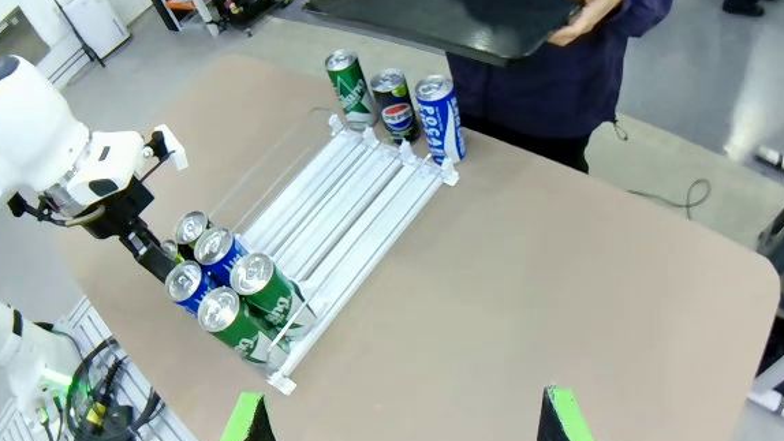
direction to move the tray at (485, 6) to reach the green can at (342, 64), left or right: left
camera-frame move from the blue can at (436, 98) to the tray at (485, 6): 0.066 m right, 0.131 m up and 0.013 m back
